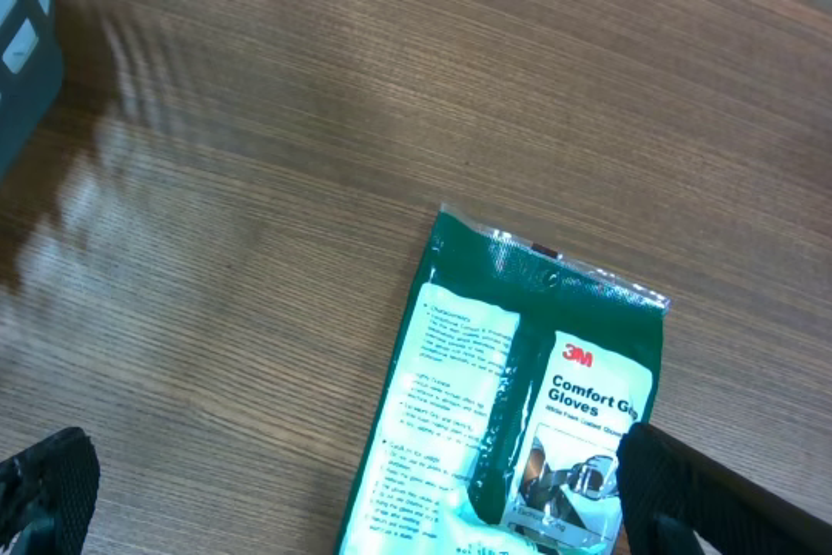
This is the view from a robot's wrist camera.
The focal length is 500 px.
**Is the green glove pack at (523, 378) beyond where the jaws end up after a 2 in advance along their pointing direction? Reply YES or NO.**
YES

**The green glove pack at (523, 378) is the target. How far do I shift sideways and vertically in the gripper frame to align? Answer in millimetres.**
79 mm right, 76 mm down

